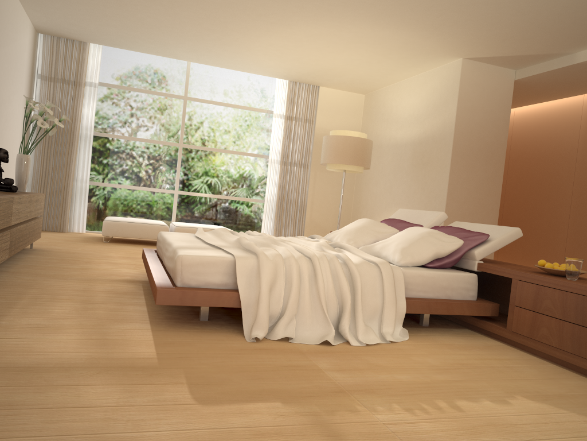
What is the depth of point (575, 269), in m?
3.285
